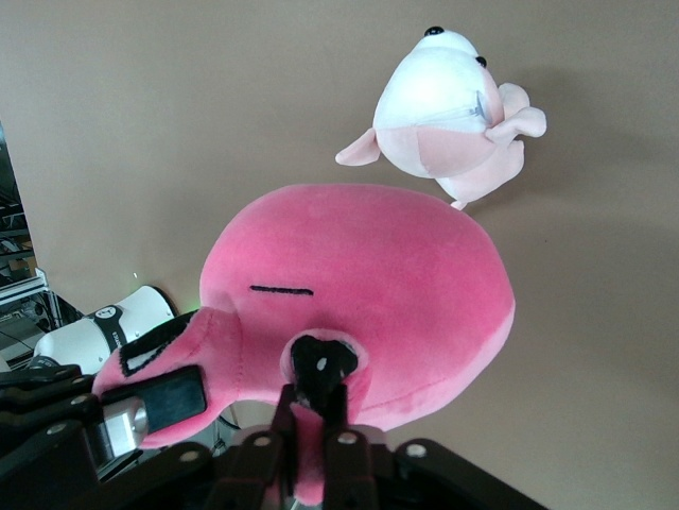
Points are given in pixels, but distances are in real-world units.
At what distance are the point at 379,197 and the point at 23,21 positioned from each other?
1104 millimetres

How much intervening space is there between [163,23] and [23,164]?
779mm

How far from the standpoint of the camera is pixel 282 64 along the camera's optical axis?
0.559m

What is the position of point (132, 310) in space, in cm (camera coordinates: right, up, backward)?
(-44.6, -11.5, -86.6)

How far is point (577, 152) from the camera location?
0.401m

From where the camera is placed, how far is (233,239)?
0.203m

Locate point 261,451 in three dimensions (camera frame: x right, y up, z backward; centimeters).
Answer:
(-2.2, -5.3, -11.1)

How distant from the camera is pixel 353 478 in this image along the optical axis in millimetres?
93

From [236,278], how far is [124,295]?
99.2 cm

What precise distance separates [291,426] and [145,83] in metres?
0.782

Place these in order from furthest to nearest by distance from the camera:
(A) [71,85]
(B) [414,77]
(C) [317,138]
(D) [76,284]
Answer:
(D) [76,284], (A) [71,85], (C) [317,138], (B) [414,77]

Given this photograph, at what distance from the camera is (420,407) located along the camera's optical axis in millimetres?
180

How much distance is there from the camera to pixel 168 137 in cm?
74.3

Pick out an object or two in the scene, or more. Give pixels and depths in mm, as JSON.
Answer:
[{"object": "toy", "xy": [371, 267], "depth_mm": 187}]

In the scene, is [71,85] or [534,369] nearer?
[534,369]

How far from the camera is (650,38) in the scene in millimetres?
346

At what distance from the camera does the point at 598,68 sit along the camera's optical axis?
14.59 inches

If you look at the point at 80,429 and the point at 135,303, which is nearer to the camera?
the point at 80,429
